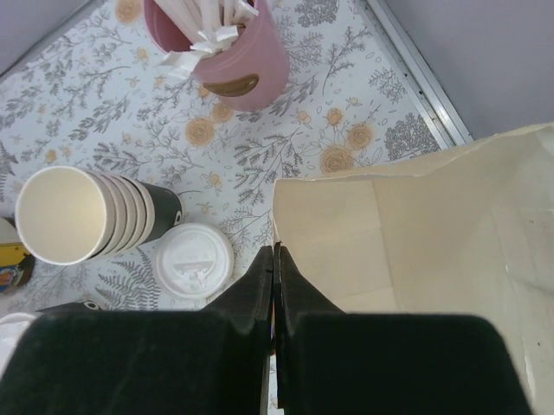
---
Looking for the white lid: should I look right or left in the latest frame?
left
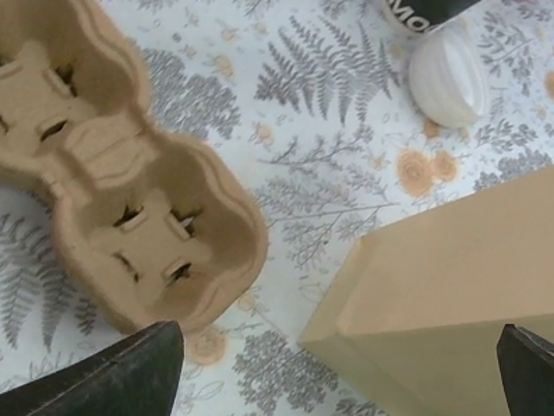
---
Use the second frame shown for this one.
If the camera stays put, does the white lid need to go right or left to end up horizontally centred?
left
